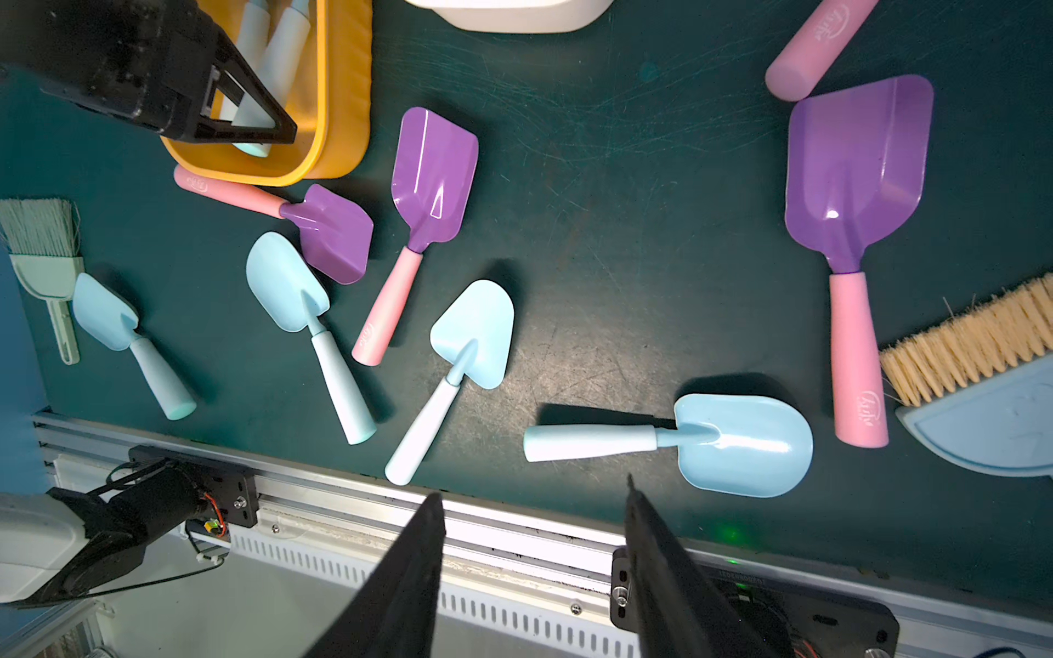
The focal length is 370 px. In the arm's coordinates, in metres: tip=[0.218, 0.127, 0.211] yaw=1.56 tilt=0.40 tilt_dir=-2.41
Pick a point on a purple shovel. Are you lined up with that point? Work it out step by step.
Purple shovel: at (861, 129)
Spot straight below the gripper: (599, 335)
Gap right in the image: about 0.146 m
Gap up in the image: about 0.127 m
Image right, in the arm's axes = (cos(yaw), sin(yaw)) = (cos(1.56), sin(1.56)) = (0.011, 1.000)
Image up, in the arm's axes = (-sin(yaw), cos(yaw)) = (-1.000, 0.011)
Move = gap right * image right + gap up * image up = 0.146 * (0.011, 1.000) + 0.127 * (-1.000, 0.011) = (-0.125, 0.147) m
Goal = tip + move = (0.218, 0.127) + (-0.125, 0.147) = (0.093, 0.274) m
Length of the move = sqrt((-0.125)^2 + 0.147^2) = 0.193 m
Lined up (within 0.02 m)? 0.193 >= 0.02, so no
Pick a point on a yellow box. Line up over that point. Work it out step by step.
Yellow box: at (327, 106)
Spot straight below the gripper: (599, 335)
Gap right in the image: about -0.179 m
Gap up in the image: about 0.149 m
Image right, in the arm's axes = (cos(yaw), sin(yaw)) = (cos(1.56), sin(1.56)) = (0.011, 1.000)
Image up, in the arm's axes = (-sin(yaw), cos(yaw)) = (-1.000, 0.011)
Move = gap right * image right + gap up * image up = -0.179 * (0.011, 1.000) + 0.149 * (-1.000, 0.011) = (-0.151, -0.177) m
Goal = tip + move = (0.218, 0.127) + (-0.151, -0.177) = (0.067, -0.050) m
Length of the move = sqrt((-0.151)^2 + (-0.177)^2) = 0.233 m
Lined up to begin with (within 0.02 m)? 0.233 >= 0.02, so no
